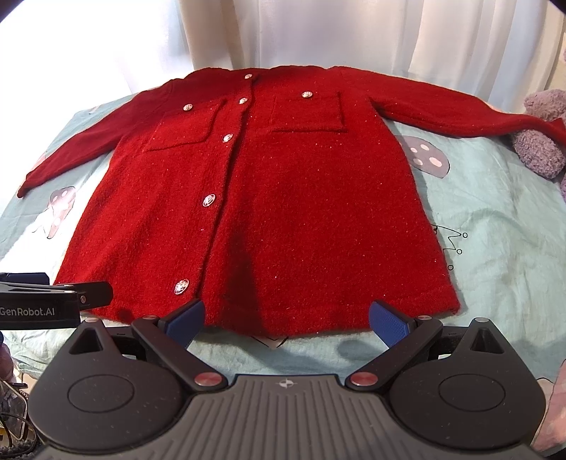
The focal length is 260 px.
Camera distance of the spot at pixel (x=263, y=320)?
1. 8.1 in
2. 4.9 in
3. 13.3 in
1
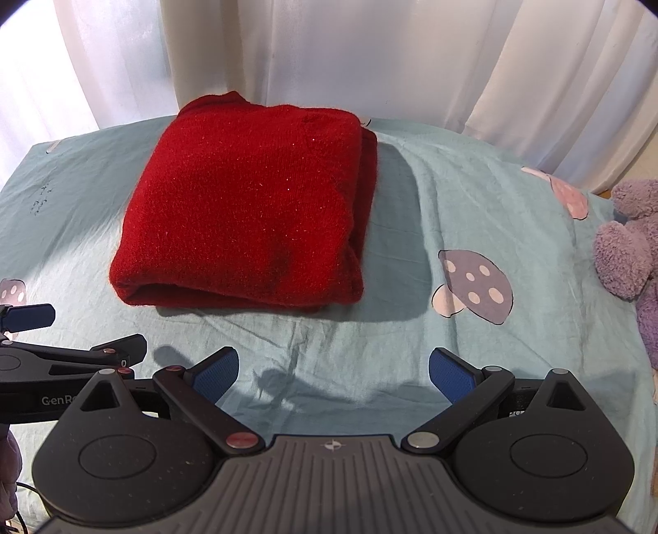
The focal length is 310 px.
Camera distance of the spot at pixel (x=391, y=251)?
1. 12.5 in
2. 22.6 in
1
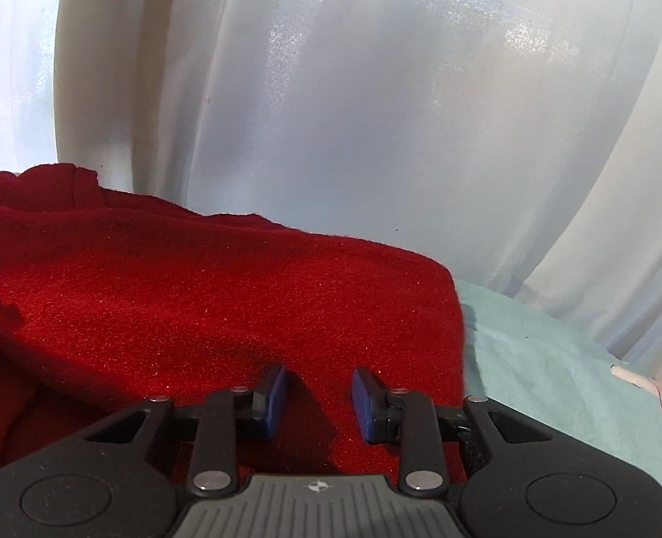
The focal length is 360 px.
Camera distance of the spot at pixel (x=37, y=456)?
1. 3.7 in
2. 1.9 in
2
